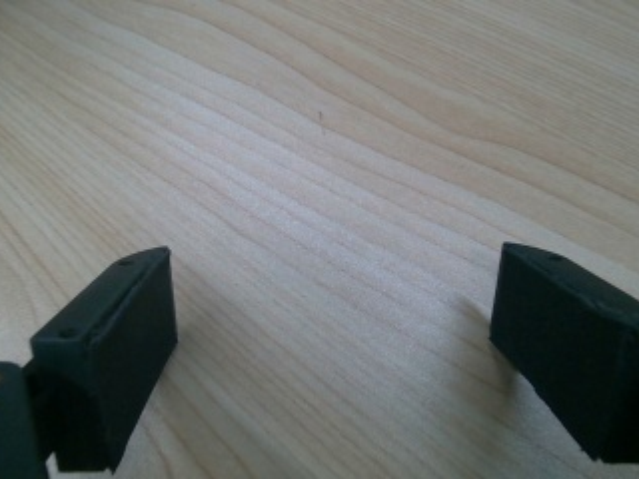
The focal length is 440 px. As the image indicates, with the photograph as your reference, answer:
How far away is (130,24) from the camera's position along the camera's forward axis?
0.156 metres

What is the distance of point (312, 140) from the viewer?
0.132m

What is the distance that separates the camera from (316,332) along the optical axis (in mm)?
103

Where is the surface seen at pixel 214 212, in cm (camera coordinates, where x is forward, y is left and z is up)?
(11.8, 2.9, 0.7)

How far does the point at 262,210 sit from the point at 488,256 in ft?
0.200

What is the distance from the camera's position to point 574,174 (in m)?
0.130

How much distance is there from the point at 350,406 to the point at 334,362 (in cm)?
1.0

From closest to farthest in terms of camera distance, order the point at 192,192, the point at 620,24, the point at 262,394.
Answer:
the point at 262,394
the point at 192,192
the point at 620,24

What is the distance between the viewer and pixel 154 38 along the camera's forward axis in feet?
0.502

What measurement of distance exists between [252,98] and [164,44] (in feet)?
0.140

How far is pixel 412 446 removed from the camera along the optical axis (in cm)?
9.2

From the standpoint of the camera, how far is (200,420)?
0.092 meters

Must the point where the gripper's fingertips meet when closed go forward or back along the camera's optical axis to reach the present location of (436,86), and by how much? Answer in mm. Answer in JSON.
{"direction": "forward", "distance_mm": 34}

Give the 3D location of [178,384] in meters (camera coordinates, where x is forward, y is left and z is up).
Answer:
(0.096, 0.032, -0.033)

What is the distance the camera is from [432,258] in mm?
114

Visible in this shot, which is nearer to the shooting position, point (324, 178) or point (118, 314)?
point (118, 314)

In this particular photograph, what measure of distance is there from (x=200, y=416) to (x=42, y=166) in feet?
0.285

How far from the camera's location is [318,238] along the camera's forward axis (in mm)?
116

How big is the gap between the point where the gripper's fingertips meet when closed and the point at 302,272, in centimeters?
0.8

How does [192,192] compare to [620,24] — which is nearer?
[192,192]

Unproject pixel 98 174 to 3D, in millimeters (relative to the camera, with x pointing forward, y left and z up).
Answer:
(123, 64, 19)

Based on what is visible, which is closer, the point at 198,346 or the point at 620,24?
the point at 198,346

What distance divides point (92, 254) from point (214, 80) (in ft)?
0.231

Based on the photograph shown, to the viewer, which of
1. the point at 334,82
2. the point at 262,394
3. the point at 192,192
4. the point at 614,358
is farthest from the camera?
the point at 334,82

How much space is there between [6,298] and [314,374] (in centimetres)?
7.8

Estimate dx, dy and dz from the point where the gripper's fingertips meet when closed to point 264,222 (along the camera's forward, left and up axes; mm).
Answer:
(5, 18, 11)

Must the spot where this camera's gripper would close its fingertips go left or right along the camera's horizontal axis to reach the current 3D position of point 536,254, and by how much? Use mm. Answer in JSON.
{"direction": "right", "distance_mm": 37}
